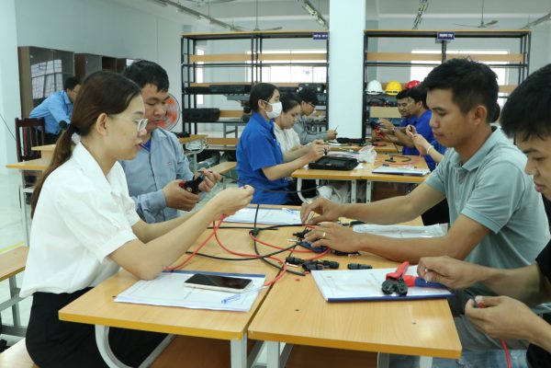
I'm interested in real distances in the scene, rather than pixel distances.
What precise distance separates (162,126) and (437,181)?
1349mm

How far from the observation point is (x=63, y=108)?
256 inches

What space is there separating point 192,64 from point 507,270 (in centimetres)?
679

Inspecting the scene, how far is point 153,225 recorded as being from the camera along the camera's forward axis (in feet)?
6.07

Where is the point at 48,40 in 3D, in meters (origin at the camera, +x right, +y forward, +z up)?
(-4.20, 8.92, 2.66)

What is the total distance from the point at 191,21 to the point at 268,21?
2.23m

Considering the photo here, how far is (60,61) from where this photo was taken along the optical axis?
8.70 metres

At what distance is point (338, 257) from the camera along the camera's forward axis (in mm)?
1643

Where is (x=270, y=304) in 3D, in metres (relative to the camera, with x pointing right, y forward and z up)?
(-0.01, 1.23, -0.31)

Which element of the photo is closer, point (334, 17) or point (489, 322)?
point (489, 322)

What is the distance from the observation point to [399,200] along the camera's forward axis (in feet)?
6.91

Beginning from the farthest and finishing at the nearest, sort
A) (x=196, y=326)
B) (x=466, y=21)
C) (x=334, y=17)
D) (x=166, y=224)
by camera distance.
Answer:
(x=466, y=21) > (x=334, y=17) > (x=166, y=224) > (x=196, y=326)

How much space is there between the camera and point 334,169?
3.79 m

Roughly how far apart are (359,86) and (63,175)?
563 centimetres

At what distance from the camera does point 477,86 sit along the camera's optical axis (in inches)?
69.1

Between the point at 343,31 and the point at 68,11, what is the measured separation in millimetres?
5929

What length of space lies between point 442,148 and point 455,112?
8.95 ft

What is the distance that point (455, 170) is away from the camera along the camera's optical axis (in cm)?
185

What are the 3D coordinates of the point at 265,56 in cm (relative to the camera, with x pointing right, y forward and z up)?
(-14, 720, 190)

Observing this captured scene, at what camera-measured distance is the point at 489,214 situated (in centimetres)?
154

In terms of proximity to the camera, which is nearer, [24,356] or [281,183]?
[24,356]

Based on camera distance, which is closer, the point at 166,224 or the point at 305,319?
the point at 305,319

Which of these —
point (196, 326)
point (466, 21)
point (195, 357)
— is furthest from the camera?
point (466, 21)
